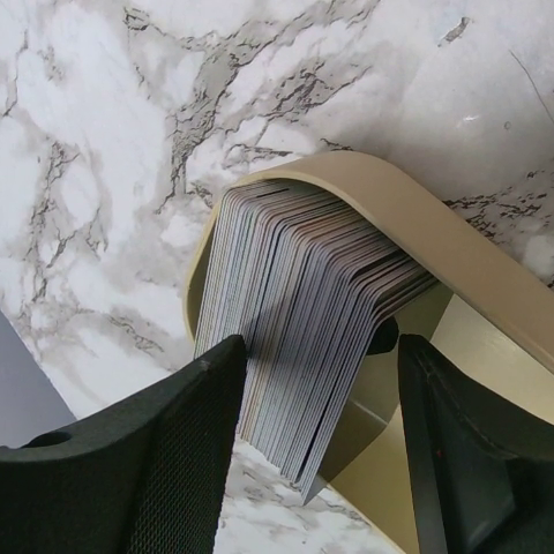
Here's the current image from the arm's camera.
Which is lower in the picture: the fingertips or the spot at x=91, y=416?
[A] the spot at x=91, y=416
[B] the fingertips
A
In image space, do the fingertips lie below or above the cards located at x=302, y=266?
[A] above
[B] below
B
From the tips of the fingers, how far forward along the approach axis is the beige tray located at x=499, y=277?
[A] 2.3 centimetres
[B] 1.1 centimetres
B
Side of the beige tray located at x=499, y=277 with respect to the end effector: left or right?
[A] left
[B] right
B
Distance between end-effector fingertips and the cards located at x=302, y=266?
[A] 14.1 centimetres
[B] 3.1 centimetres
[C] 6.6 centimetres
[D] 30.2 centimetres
B
